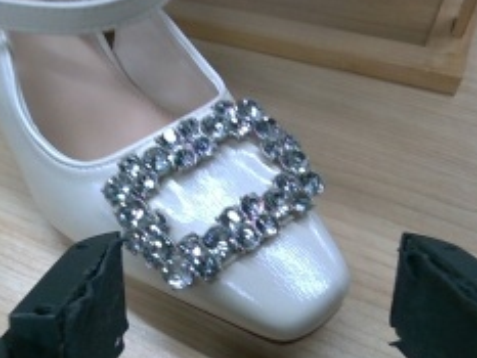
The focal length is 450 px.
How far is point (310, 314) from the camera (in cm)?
11.5
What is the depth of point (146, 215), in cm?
11.3
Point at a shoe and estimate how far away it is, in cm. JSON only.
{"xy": [156, 160], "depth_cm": 11.8}
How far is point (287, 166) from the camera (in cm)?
12.2
